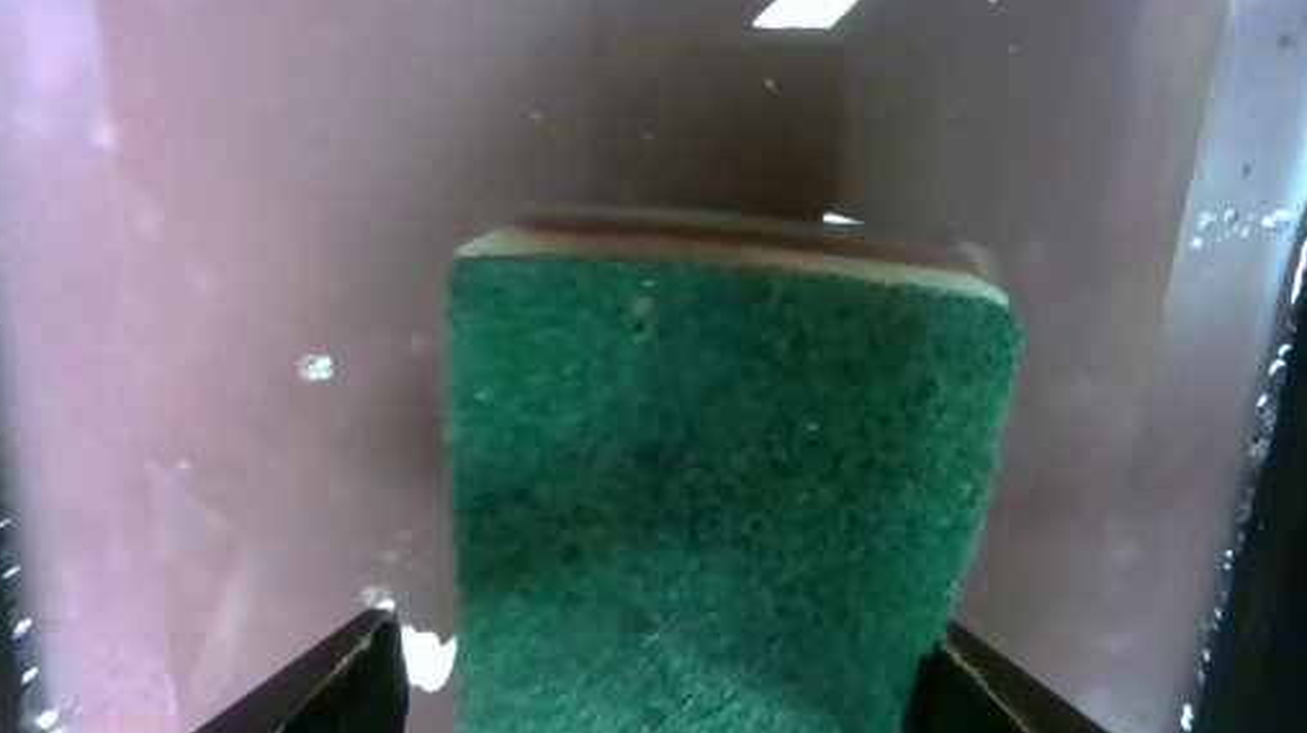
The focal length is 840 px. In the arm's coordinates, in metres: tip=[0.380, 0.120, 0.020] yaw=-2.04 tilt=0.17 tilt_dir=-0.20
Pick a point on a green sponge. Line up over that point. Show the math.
Green sponge: at (729, 392)
Where the gripper would land: (649, 657)
Error right in the image ≈ 0.007 m
Error up in the image ≈ 0.034 m
Image right, in the arm's axes = (cos(yaw), sin(yaw)) = (cos(-2.04), sin(-2.04)) = (-0.452, -0.892)
Image up, in the arm's axes = (-sin(yaw), cos(yaw)) = (0.892, -0.452)
Move = error right × image right + error up × image up = 0.007 × (-0.452, -0.892) + 0.034 × (0.892, -0.452) = (0.027, -0.022) m
New position = tip + move = (0.380, 0.120) + (0.027, -0.022) = (0.407, 0.098) m
Distance to move = √(0.027² + (-0.022)²) = 0.035 m
Lined up to begin with (within 0.02 m)? 0.035 ≥ 0.02, so no
